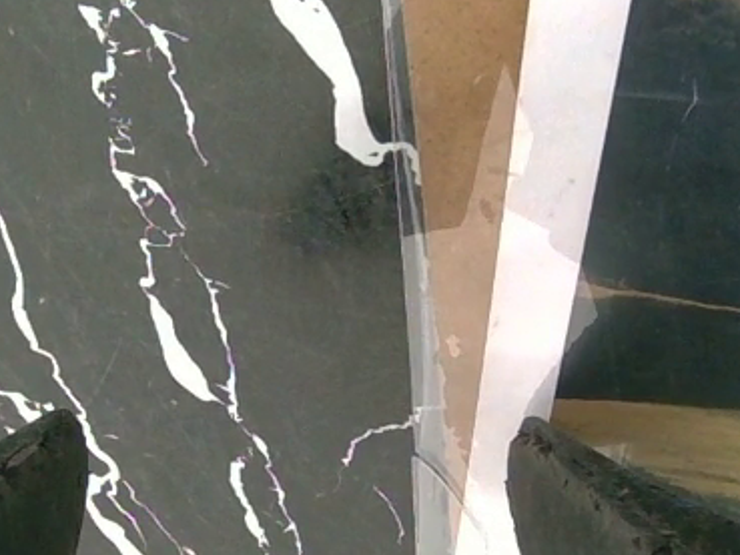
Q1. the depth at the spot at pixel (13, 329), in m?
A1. 0.203 meters

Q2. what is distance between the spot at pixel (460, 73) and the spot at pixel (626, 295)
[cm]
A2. 4.1 centimeters

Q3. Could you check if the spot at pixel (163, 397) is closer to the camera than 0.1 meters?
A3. No

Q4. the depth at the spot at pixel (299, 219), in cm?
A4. 15.3 centimeters

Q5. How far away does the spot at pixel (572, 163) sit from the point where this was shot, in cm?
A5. 12.6 centimeters

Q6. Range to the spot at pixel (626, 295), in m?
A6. 0.132 meters

